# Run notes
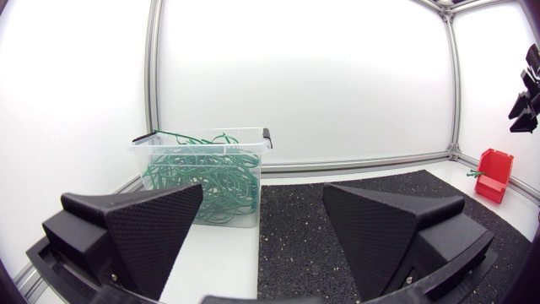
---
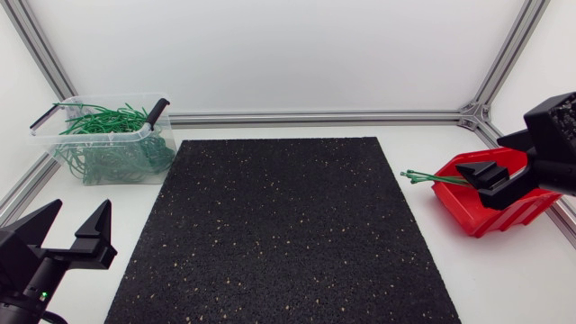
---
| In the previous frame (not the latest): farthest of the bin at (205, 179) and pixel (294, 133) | pixel (294, 133) |
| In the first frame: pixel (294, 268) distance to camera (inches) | 9.0 |
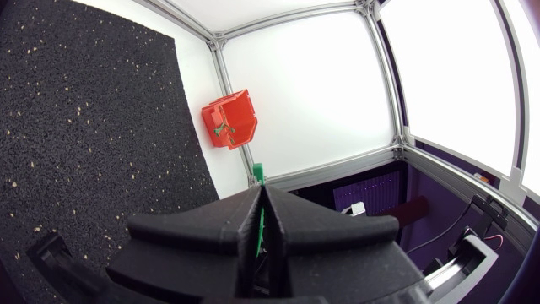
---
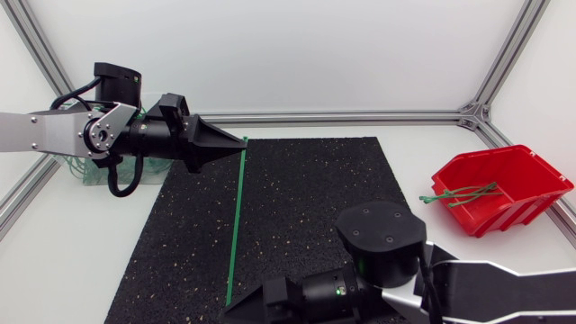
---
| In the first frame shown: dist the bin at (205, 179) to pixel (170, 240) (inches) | 10.3 |
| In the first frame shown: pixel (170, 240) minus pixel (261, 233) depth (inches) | -9.8 |
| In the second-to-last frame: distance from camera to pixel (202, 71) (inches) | 25.7 |
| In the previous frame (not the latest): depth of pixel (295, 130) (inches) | 33.3 |
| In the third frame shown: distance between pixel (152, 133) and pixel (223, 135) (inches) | 10.0 |
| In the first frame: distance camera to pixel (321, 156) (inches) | 25.2 |
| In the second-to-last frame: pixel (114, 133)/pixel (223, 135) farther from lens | pixel (223, 135) |
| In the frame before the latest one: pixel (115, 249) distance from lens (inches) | 6.4 |
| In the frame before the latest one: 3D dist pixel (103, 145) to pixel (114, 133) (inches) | 1.2 |
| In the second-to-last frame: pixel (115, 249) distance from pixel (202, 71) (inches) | 24.8 |
